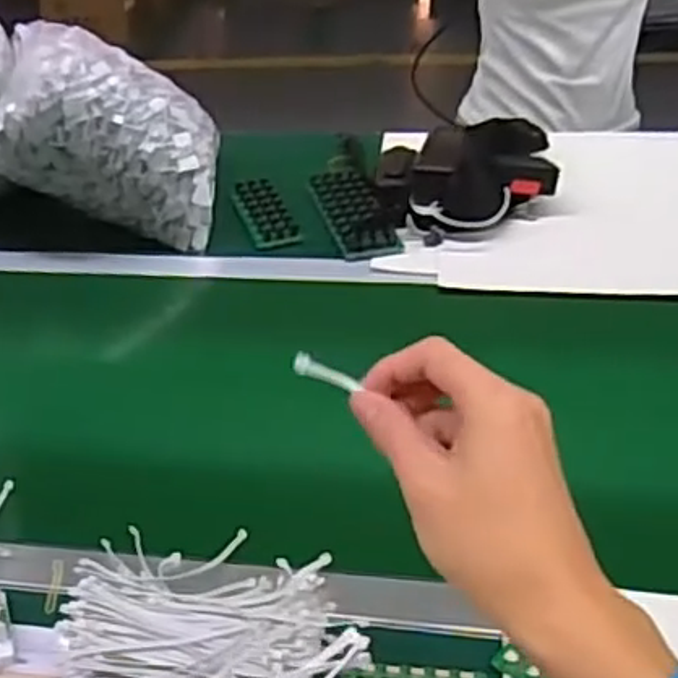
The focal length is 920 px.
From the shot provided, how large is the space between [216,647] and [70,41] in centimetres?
70.8

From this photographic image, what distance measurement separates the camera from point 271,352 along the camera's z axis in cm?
120.7

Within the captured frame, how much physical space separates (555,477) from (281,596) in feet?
0.97

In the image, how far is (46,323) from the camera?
1160mm

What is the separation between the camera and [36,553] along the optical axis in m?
0.68

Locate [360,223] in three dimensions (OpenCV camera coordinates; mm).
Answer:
(20, -129, 1068)

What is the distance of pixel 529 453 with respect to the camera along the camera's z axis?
1.244 feet

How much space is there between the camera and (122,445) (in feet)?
3.90

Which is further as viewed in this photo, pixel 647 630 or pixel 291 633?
pixel 291 633

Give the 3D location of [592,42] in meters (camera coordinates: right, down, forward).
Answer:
(0.362, -0.429, 1.460)

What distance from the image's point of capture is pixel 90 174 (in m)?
1.00

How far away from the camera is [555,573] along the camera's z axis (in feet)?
1.20

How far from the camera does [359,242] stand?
104.0cm

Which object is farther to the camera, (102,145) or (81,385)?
(81,385)

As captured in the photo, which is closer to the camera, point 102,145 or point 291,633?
point 291,633

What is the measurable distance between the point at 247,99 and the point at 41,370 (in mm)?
1347

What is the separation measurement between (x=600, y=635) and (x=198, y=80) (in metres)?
2.17

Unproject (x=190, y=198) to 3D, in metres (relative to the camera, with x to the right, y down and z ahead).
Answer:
(-0.170, -0.156, 1.037)

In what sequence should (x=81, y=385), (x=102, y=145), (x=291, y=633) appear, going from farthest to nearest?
1. (x=81, y=385)
2. (x=102, y=145)
3. (x=291, y=633)

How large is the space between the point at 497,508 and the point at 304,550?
0.86 metres

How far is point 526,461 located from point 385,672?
11.35 inches

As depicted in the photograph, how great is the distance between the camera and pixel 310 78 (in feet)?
7.69

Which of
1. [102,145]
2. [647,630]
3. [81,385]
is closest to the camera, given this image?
[647,630]
